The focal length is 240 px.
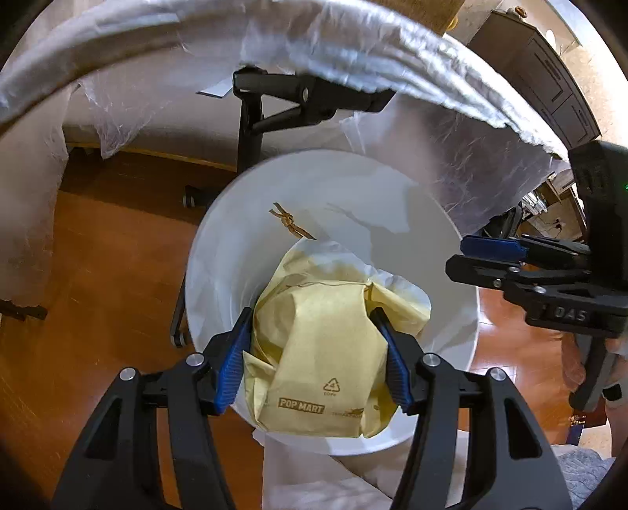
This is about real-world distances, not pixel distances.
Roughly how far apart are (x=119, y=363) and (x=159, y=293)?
344mm

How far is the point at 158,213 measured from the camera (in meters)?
0.851

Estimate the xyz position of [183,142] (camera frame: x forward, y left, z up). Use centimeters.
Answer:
(58.2, 38.1, 33.4)

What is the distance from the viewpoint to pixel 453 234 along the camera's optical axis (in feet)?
0.746

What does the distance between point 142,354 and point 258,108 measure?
876 millimetres

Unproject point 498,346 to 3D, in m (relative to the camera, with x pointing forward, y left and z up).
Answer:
(1.108, -1.180, -0.574)

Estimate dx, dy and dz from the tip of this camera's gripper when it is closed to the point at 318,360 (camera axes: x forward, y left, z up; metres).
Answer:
(-0.046, -0.003, -0.004)

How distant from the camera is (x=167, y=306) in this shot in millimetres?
755

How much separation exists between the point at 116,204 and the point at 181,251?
441 mm

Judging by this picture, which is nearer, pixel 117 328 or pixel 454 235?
pixel 454 235

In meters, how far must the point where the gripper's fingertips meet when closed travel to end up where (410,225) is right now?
0.178

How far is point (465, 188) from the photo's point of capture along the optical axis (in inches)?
16.15

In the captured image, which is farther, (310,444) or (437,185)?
(437,185)

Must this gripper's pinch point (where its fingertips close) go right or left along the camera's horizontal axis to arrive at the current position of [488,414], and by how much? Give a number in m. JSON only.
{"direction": "right", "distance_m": 0.056}

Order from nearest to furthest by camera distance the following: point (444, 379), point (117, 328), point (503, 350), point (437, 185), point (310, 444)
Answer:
point (444, 379)
point (310, 444)
point (437, 185)
point (117, 328)
point (503, 350)

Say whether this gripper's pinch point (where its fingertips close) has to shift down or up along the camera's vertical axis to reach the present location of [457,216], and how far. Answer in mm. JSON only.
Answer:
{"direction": "up", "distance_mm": 121}

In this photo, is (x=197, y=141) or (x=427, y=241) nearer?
(x=427, y=241)

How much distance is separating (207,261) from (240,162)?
0.466 meters

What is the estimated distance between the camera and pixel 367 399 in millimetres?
79

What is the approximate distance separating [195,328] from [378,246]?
0.725ft

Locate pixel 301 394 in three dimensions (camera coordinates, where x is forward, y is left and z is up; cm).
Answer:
(8.0, 0.4, -5.2)

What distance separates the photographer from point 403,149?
512 mm

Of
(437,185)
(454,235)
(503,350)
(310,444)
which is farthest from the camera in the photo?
(503,350)

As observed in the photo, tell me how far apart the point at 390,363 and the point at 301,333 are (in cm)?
3.7

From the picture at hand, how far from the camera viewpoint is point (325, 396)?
80 mm

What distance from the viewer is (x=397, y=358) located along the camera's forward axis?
79 mm

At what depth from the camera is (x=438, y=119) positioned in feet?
1.270
